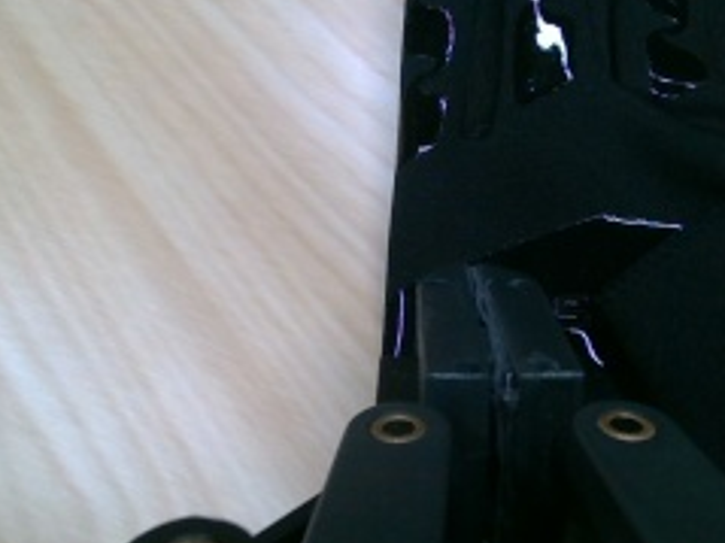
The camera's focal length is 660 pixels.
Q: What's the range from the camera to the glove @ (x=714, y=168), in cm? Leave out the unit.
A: 9.6
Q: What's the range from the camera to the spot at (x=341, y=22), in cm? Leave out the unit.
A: 14.4
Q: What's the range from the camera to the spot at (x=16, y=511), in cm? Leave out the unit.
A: 11.4
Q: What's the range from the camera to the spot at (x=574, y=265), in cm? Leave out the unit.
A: 9.4
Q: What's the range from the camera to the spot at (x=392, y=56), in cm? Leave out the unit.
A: 13.8
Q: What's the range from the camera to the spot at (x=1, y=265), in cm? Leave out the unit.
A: 13.1
